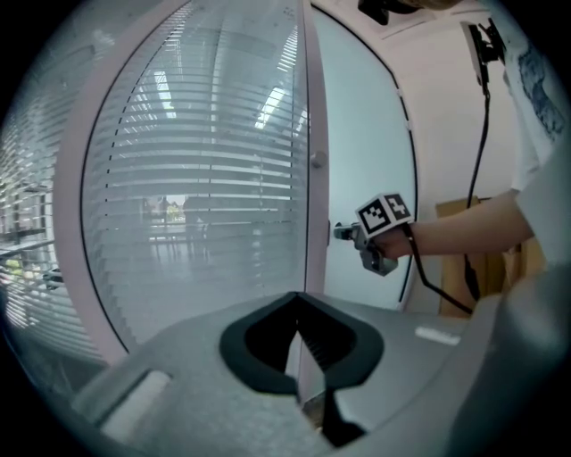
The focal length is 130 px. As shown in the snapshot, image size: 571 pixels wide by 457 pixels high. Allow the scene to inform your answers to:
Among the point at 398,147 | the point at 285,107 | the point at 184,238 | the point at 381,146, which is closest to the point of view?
the point at 184,238

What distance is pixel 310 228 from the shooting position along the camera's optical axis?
24.9cm

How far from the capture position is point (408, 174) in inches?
22.94

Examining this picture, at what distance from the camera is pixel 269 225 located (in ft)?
0.749

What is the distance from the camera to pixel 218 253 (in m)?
0.192

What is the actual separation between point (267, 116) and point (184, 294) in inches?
13.18

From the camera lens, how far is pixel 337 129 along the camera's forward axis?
30.8cm

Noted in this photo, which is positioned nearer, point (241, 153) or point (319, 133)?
point (241, 153)

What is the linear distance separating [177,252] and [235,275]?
0.325 feet

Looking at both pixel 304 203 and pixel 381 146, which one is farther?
pixel 381 146

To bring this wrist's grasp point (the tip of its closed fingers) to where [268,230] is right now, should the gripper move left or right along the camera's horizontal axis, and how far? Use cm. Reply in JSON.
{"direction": "left", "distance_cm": 4.5}

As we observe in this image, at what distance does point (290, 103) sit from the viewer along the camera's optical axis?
21.9 cm

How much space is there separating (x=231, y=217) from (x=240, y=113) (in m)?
0.177

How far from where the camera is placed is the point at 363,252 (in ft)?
0.901

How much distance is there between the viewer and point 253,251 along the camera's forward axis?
0.219 meters

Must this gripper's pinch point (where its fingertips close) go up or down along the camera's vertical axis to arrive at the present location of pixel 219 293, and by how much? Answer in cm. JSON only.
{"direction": "down", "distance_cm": 5.9}

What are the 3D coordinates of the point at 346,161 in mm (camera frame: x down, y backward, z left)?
(-179, -332, -154)

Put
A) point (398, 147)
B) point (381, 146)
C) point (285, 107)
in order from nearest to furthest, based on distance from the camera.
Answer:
point (285, 107)
point (381, 146)
point (398, 147)

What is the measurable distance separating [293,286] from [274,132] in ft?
0.980

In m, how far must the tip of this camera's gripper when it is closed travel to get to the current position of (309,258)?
0.147

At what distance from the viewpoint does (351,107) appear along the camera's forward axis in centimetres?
32.4

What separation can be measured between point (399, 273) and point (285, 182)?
2.702 feet

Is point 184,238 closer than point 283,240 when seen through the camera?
Yes

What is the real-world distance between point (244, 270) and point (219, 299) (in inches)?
2.74

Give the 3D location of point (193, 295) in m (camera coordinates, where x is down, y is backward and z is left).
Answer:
(0.113, -0.175, 0.157)

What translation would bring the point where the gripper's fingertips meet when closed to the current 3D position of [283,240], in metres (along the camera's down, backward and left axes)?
(-0.027, -0.133, 0.021)

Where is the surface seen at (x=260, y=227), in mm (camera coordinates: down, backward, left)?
(2, -221, 51)
